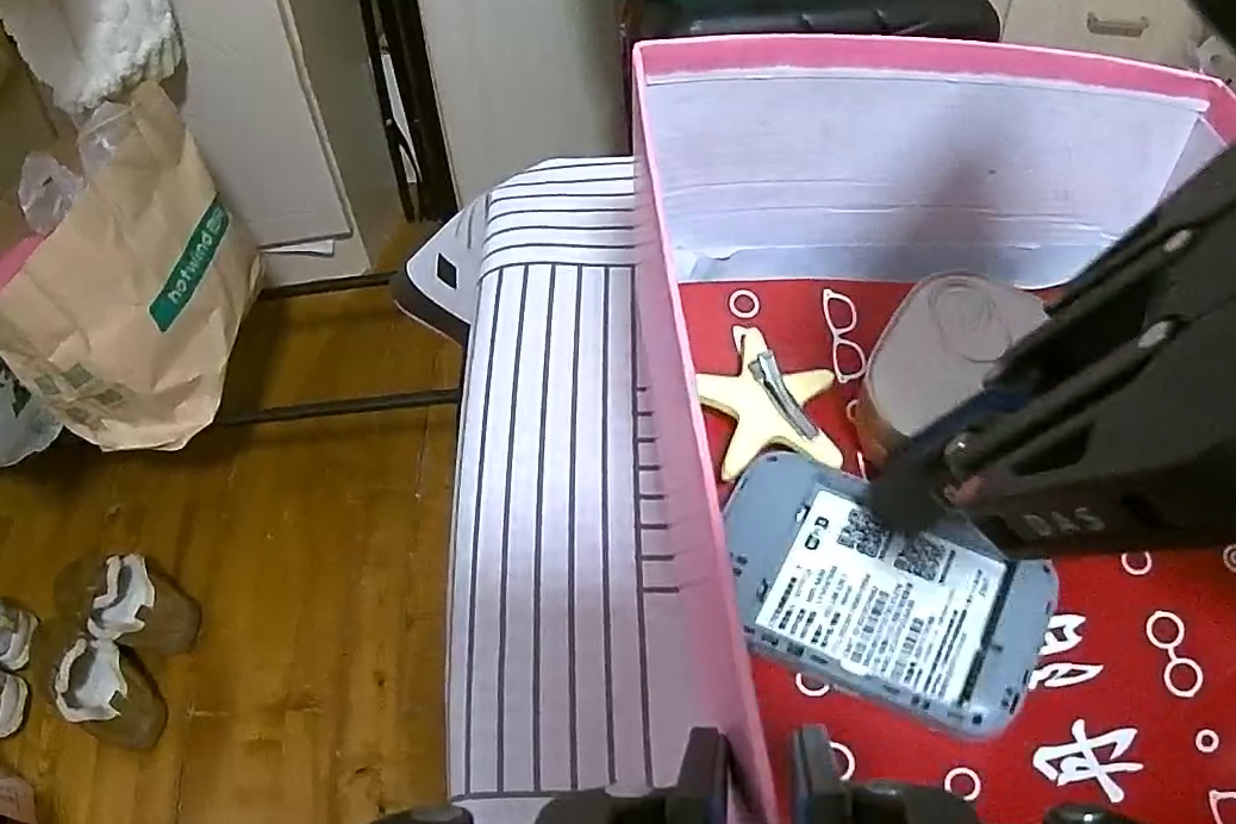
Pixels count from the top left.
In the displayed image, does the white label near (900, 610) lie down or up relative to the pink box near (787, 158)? Down.
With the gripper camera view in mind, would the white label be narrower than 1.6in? No.
